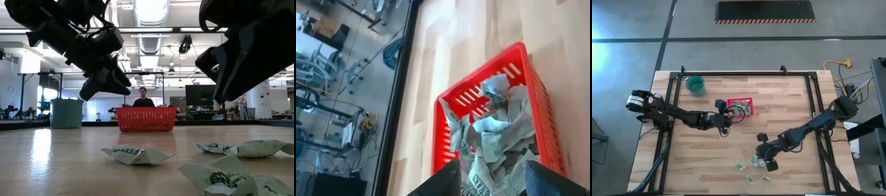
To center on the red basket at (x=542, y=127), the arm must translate right.
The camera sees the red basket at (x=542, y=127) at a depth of six inches.
